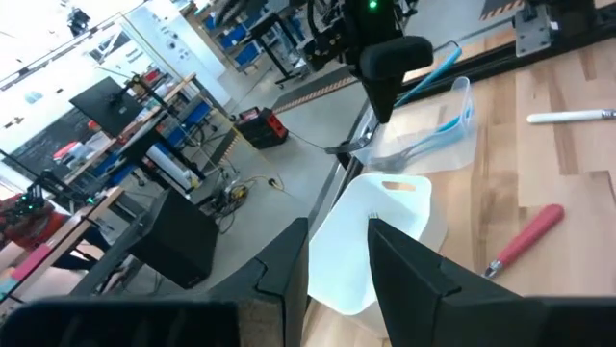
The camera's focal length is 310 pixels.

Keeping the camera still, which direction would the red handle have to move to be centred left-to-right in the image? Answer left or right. Left
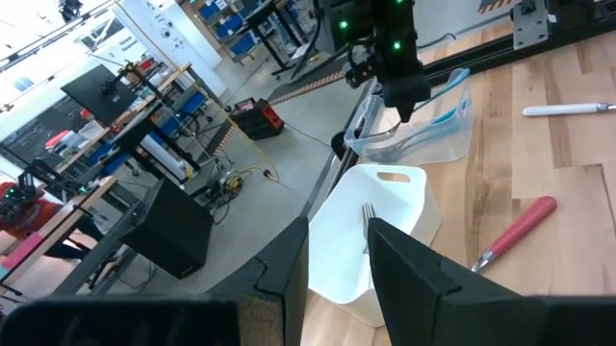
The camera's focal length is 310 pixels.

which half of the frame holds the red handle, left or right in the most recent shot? Right
